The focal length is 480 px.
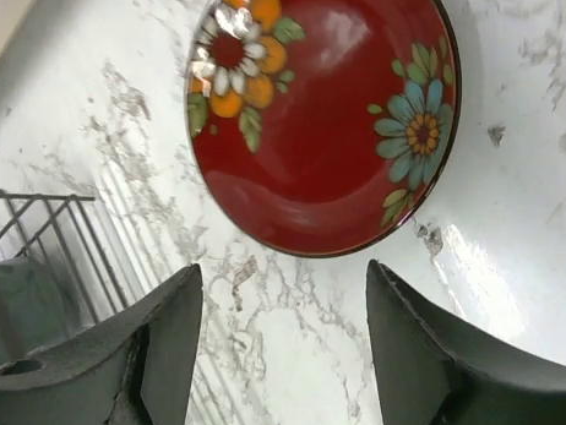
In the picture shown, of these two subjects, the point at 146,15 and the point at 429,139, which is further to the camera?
the point at 146,15

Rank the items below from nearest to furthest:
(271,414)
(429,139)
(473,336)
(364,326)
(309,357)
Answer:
(473,336) < (429,139) < (364,326) < (309,357) < (271,414)

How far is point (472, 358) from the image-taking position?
78mm

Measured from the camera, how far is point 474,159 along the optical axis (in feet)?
0.709

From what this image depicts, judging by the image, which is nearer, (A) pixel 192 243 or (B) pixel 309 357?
(B) pixel 309 357

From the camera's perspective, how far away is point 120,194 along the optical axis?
363 millimetres

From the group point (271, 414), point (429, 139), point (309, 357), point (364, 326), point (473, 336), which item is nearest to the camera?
point (473, 336)

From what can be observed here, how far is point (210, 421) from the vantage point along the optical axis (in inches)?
13.57

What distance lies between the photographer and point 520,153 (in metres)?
0.205

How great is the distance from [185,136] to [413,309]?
243 mm

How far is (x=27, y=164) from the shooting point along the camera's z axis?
0.433m

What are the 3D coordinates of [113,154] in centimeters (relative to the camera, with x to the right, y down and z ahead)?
(-12.7, -4.3, 36.2)

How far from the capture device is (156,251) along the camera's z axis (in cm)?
35.1

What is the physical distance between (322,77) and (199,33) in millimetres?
80

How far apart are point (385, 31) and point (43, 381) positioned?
205 mm

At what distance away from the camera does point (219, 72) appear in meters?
0.276

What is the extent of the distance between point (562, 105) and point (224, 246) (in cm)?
20.3

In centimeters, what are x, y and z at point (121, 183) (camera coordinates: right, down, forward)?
(-12.1, -2.2, 36.1)

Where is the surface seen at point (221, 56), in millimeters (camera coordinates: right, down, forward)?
(-35, -88, 273)

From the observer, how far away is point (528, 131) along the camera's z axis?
202mm

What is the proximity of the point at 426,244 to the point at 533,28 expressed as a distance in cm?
10.5

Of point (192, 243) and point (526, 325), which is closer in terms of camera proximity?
point (526, 325)

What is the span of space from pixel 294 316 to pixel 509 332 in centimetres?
11.9
